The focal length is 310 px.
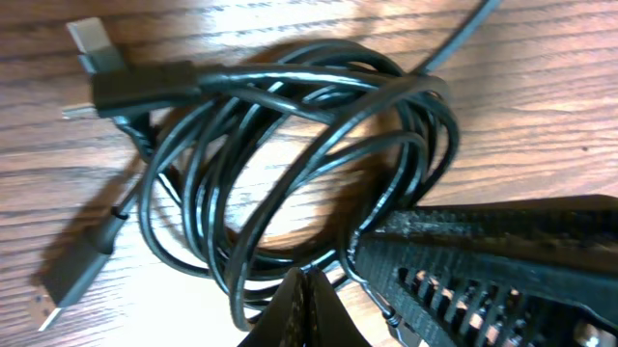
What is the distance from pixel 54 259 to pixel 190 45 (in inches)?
3.64

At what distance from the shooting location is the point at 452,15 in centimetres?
12.9

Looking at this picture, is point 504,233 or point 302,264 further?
point 302,264

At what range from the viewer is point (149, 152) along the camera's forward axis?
0.10 metres

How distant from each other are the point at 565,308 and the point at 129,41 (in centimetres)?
13.8

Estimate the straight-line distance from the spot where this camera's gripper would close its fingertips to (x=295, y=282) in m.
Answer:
0.02

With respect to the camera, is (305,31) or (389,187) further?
(389,187)

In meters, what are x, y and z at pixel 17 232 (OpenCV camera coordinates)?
(-0.098, 0.020, 0.104)

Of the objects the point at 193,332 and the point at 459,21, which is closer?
the point at 459,21

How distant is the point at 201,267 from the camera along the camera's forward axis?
137 mm

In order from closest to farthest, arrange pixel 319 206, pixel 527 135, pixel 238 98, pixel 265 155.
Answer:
1. pixel 238 98
2. pixel 265 155
3. pixel 319 206
4. pixel 527 135

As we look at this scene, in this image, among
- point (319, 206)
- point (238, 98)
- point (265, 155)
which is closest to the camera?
point (238, 98)

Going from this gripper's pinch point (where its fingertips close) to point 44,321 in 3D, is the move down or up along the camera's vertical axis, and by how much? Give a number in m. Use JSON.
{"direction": "down", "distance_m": 0.024}

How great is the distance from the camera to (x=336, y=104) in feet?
0.38

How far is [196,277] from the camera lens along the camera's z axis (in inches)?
5.61

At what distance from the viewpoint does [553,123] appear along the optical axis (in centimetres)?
19.4

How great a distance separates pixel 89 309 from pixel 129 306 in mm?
15

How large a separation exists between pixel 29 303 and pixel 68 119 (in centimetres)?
7.7

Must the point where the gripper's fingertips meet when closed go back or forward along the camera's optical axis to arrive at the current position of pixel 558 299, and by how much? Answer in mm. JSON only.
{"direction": "back", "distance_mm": 21}

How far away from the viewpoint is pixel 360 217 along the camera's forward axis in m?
0.15

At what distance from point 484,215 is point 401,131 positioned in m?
0.04

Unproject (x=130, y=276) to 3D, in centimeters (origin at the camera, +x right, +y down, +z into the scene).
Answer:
(-7.4, 4.2, 12.9)

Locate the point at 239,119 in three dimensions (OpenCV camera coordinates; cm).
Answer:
(-2.4, -1.9, 10.6)

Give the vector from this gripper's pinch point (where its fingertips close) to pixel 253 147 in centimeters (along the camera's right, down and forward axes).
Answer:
(-1.9, -4.3, 1.6)

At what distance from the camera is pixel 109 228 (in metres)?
0.11

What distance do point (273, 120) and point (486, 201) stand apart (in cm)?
16.6

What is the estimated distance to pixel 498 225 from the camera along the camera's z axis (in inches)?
4.64
